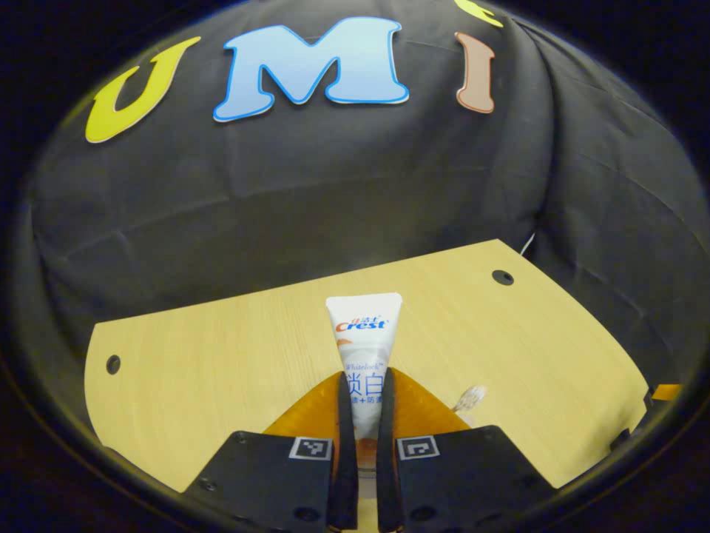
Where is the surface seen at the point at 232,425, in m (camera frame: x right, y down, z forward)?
(-0.176, 0.250, 0.221)

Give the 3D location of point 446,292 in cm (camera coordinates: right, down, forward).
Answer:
(18.9, 6.2, 45.7)

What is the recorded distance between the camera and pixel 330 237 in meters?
0.528

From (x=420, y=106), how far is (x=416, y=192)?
0.760 ft

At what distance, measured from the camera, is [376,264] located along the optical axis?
606 millimetres

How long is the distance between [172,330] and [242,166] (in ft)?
1.305

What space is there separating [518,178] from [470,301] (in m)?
0.485

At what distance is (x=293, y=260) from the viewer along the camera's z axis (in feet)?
1.773

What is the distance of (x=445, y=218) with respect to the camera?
0.570 m

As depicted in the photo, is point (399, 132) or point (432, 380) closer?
point (432, 380)

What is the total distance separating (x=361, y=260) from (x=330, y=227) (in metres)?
0.129

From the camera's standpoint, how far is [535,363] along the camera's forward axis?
0.951 ft

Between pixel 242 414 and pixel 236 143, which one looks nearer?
pixel 242 414

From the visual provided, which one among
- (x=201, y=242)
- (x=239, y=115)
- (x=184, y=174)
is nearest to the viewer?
(x=239, y=115)

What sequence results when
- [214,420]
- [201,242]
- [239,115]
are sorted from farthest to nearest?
1. [201,242]
2. [239,115]
3. [214,420]

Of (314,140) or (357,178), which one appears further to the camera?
(357,178)

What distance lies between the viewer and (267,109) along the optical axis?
329mm

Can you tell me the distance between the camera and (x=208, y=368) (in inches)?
11.65

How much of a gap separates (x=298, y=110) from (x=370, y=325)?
44.8cm

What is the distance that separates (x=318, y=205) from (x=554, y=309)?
609 millimetres

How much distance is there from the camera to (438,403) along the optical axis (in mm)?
93

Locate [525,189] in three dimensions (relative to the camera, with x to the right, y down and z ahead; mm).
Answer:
(545, -287, 569)

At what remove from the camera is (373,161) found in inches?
17.39
